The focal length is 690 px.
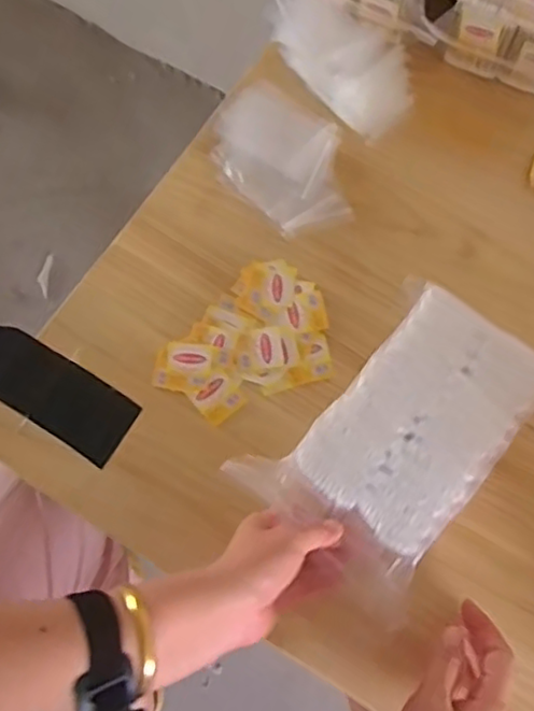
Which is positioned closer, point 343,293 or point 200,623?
point 200,623

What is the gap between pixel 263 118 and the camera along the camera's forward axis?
2.255 ft

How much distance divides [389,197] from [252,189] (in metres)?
0.134

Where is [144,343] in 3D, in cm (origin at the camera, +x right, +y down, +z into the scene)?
(-10.9, -1.0, 61.5)

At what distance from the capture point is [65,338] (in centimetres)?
61.5

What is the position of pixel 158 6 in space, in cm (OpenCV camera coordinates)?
(-21.4, -68.7, 140.1)

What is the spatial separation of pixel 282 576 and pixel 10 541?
0.827 feet

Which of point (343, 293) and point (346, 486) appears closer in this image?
point (346, 486)

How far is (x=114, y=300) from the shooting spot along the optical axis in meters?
0.629

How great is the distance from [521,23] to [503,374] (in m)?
0.348

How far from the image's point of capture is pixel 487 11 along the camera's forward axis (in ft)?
2.180

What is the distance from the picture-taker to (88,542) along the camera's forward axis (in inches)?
24.81

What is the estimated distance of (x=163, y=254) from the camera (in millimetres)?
645

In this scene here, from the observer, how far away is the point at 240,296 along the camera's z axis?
0.634m

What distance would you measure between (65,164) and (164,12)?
40.6cm

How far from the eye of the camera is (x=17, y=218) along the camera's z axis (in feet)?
3.937

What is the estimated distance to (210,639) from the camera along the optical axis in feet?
1.381

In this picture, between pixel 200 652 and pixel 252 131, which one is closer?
pixel 200 652

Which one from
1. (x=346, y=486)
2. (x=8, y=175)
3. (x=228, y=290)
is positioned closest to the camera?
(x=346, y=486)

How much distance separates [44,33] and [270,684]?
46.77 inches

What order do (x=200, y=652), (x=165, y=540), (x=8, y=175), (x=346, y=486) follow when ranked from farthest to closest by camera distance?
(x=8, y=175) > (x=165, y=540) > (x=346, y=486) > (x=200, y=652)

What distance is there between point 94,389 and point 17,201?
73.6 centimetres

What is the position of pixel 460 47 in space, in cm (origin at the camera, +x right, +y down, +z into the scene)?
(19.1, -30.4, 70.5)
